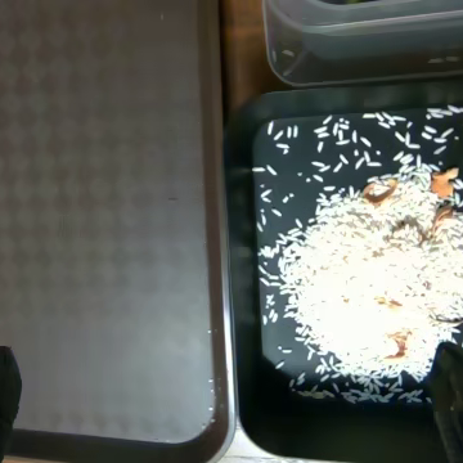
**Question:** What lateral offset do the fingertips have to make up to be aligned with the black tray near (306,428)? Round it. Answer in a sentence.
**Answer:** Lining my fingers up with the black tray near (306,428) takes a sideways move of 5 cm right.

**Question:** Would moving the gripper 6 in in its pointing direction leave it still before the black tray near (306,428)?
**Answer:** no

